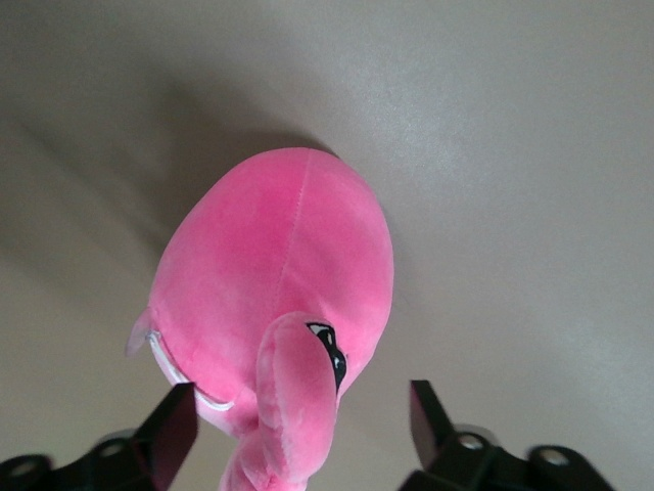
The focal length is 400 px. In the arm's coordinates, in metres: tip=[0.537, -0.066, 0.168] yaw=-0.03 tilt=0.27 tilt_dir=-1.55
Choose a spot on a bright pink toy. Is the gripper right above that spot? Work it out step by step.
Bright pink toy: pixel (267, 312)
Spot straight below the gripper: (303, 391)
Error right in the image ≈ -0.016 m
Error up in the image ≈ 0.024 m
Image right, in the arm's axes = (cos(yaw), sin(yaw)) = (cos(-0.03), sin(-0.03)) = (1.000, -0.030)
Image up, in the arm's axes = (-sin(yaw), cos(yaw)) = (0.030, 1.000)
Move = error right · image right + error up · image up = -0.016 · (1.000, -0.030) + 0.024 · (0.030, 1.000) = (-0.015, 0.024) m
Goal = tip + move = (0.537, -0.066) + (-0.015, 0.024) = (0.522, -0.042) m
Length of the move = √((-0.015)² + 0.024²) = 0.028 m
Lined up (within 0.02 m)? 0.028 ≥ 0.02, so no
